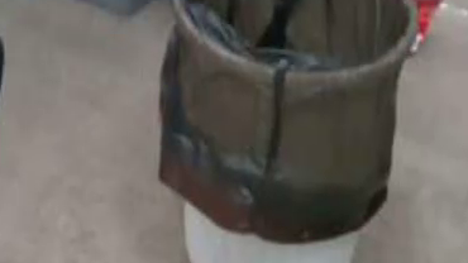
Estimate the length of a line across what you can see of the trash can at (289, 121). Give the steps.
Physical span ≈ 21.8 cm
Opposite edges: (161, 105), (393, 134)
Apparent span = √((393 - 161)² + (134 - 105)²) = 234 px
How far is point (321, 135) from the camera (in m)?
0.533
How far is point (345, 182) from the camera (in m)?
0.561
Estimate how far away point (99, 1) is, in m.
1.102
